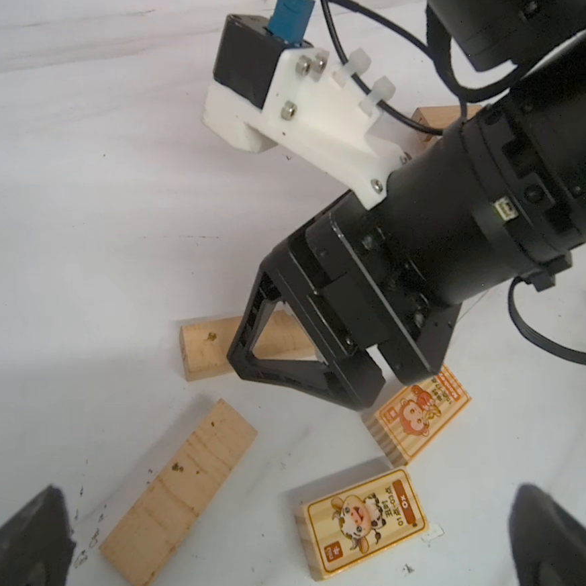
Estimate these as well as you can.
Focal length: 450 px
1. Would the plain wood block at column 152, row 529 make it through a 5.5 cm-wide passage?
Yes.
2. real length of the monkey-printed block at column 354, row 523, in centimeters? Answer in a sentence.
The maximum extent of the monkey-printed block at column 354, row 523 is roughly 6.0 cm.
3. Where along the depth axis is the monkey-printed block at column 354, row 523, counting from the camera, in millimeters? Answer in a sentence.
From where the picture was taken, the monkey-printed block at column 354, row 523 is about 211 mm away.
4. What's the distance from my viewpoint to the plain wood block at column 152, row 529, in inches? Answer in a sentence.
The plain wood block at column 152, row 529 appears at a camera distance of 7.4 in.
